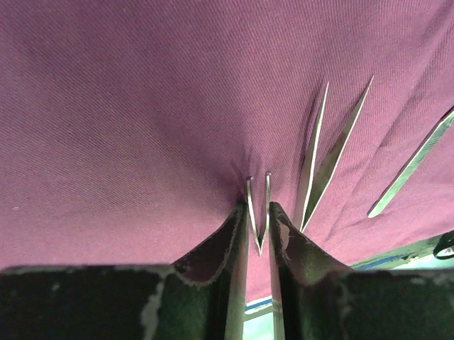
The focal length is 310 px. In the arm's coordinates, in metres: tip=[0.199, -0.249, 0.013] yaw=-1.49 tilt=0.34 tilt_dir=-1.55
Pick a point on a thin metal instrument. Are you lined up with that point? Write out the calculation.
Thin metal instrument: pixel (443, 124)
Going straight down, the gripper lands at: (256, 205)
Gap right in the picture ≈ 0.097 m
Gap up in the picture ≈ 0.024 m
Picture right, in the arm's axes = (cos(yaw), sin(yaw)) = (cos(-1.49), sin(-1.49)) = (0.081, -0.997)
Picture up, in the arm's axes = (-sin(yaw), cos(yaw)) = (0.997, 0.081)
Move = gap right × picture right + gap up × picture up = 0.097 × (0.081, -0.997) + 0.024 × (0.997, 0.081) = (0.032, -0.095) m
Target = tip + move = (0.199, -0.249) + (0.032, -0.095) = (0.231, -0.344) m
Length of the move = √(0.032² + (-0.095)²) = 0.100 m
Lined up (within 0.02 m)? 0.100 ≥ 0.02, so no
